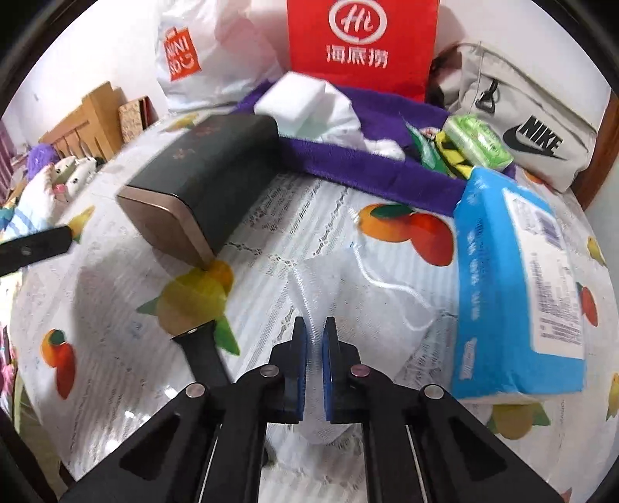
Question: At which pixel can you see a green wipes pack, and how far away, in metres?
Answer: (476, 143), 0.181 m

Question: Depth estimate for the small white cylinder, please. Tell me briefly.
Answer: No small white cylinder in view, so I can't say.

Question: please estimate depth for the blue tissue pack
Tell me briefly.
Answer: Roughly 0.085 m from the viewpoint.

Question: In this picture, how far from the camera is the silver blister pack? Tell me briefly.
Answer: I don't see any silver blister pack in this image.

